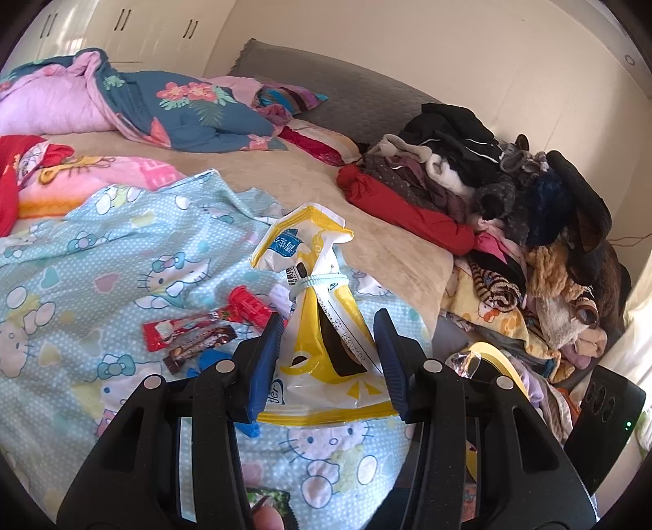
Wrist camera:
Ranking the surface at column 250, row 289 and the surface at column 381, row 68 by distance from the camera, which comes out farther? Answer: the surface at column 381, row 68
What's the distance to the surface at column 181, row 283 from the camera position? (in millimeters) Answer: ~256 mm
What depth would a depth sensor at the camera report for the surface at column 335, row 208? (in millimeters) Answer: ~696 mm
Which of the surface at column 456, row 294 and the surface at column 173, row 240 is at the greater distance from the camera? Answer: the surface at column 456, row 294
How far off is the surface at column 250, row 289 from the surface at column 173, row 240? (in millimeters) Answer: ~133 mm
The surface at column 424, row 138 is how far from the camera? (in millimeters) Answer: ~912 mm
